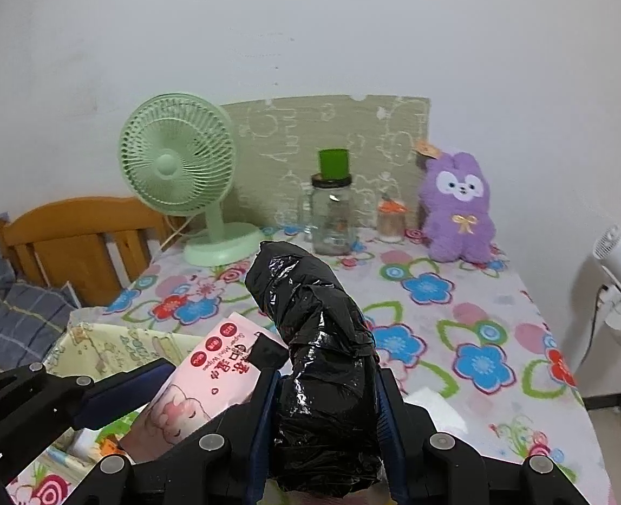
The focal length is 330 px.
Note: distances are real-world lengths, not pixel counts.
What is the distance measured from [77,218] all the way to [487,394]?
1.03 m

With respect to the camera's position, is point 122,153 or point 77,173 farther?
point 77,173

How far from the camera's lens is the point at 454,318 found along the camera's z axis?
16.56 inches

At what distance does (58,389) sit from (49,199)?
1.05 meters

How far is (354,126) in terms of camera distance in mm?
631

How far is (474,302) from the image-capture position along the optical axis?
0.45 meters

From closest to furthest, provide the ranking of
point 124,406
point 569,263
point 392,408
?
point 392,408 < point 124,406 < point 569,263

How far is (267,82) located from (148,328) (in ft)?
1.67

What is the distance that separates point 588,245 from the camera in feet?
2.03

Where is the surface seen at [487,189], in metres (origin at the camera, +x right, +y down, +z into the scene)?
(0.329, -0.126, 0.559)

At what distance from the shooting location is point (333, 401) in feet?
0.31

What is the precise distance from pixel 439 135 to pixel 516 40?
27.9 centimetres

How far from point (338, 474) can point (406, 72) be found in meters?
0.66

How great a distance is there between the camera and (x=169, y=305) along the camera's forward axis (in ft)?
1.64

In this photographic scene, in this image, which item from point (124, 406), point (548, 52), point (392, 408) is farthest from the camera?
point (548, 52)

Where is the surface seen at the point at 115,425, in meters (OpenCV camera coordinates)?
(-0.196, 0.161, 0.254)

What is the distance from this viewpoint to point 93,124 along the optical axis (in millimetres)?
692

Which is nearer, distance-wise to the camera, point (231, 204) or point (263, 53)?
point (263, 53)

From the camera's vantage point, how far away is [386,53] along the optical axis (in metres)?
0.55

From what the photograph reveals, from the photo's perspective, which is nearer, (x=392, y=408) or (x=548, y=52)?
(x=392, y=408)

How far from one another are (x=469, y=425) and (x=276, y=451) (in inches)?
10.52

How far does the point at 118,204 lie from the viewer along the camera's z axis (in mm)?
751

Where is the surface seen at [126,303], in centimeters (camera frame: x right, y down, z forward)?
(-32.2, 7.9, 51.5)
